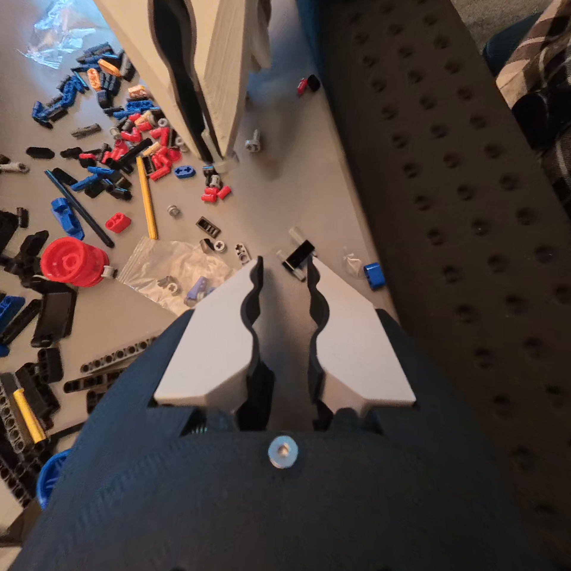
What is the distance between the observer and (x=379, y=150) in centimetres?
14.8

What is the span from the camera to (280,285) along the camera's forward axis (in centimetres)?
15.7

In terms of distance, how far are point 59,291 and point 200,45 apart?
18.2cm

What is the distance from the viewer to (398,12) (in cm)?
16.6

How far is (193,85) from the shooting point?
3.35 inches

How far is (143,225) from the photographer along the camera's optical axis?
179 mm

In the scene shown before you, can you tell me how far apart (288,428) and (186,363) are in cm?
9.5

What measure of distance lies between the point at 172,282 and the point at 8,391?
0.416ft

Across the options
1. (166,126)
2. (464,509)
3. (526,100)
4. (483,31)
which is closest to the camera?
(464,509)

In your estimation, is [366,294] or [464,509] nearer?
[464,509]

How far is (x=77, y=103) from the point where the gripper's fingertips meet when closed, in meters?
0.24

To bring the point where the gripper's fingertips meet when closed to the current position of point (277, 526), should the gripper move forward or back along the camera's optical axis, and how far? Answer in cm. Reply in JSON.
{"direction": "back", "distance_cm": 11.2}

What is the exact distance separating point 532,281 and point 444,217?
53 mm

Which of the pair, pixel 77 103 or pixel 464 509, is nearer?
pixel 464 509

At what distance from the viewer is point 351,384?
66 millimetres

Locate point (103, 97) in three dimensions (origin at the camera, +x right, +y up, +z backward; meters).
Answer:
(-0.151, 0.156, -0.199)

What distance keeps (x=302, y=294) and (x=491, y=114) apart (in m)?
0.16

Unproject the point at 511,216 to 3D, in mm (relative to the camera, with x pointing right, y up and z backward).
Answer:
(122, 37, -129)

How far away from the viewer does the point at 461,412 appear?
0.06 meters

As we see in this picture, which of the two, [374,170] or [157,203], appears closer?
[374,170]

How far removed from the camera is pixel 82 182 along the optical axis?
0.19 m

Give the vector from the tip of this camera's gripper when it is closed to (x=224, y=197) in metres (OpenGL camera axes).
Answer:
(-0.045, 0.049, -0.024)

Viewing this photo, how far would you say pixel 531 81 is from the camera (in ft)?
0.49

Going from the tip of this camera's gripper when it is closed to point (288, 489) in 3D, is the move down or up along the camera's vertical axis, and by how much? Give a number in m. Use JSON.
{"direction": "down", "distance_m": 0.053}

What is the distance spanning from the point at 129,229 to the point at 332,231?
15.0 centimetres

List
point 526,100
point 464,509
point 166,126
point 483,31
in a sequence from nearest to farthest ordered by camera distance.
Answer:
1. point 464,509
2. point 526,100
3. point 166,126
4. point 483,31

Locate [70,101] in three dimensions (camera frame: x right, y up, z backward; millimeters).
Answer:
(-187, 160, -208)
